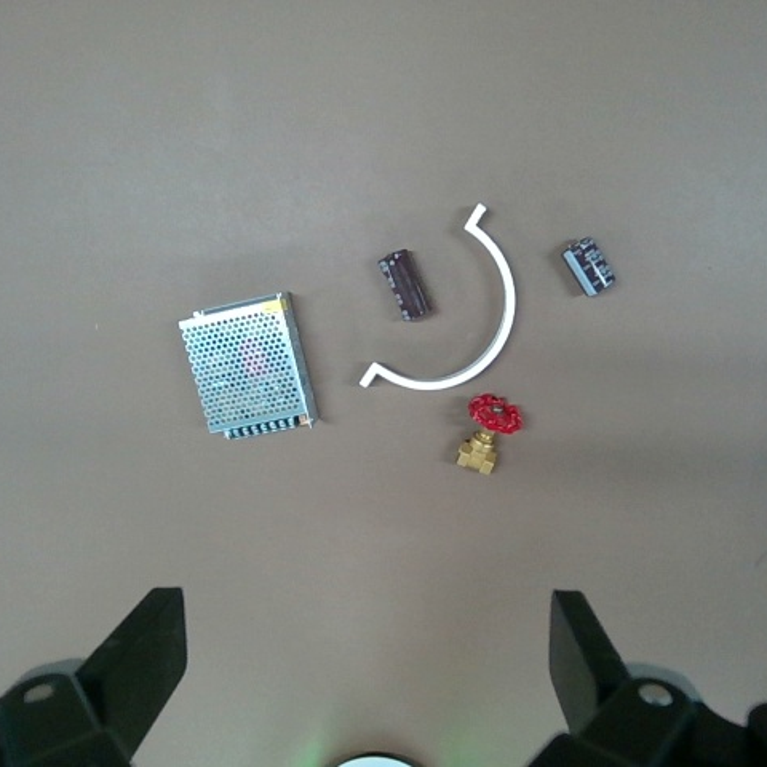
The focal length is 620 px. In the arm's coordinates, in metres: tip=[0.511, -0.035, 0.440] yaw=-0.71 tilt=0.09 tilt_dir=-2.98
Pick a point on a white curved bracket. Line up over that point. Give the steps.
White curved bracket: pixel (430, 384)
Going straight down, the gripper lands at: (422, 385)
Error right in the picture ≈ 0.008 m
Error up in the picture ≈ 0.000 m
Picture right, in the arm's axes = (cos(yaw), sin(yaw)) = (cos(-0.71), sin(-0.71)) = (0.758, -0.652)
Picture up, in the arm's axes = (-sin(yaw), cos(yaw)) = (0.652, 0.758)
Move = error right × picture right + error up × picture up = 0.008 × (0.758, -0.652) + 0.000 × (0.652, 0.758) = (0.006, -0.005) m
New position = tip + move = (0.511, -0.035) + (0.006, -0.005) = (0.517, -0.040) m
Length of the move = √(0.006² + (-0.005)²) = 0.008 m
Lined up before moving (within 0.02 m)? 0.008 < 0.02, so yes
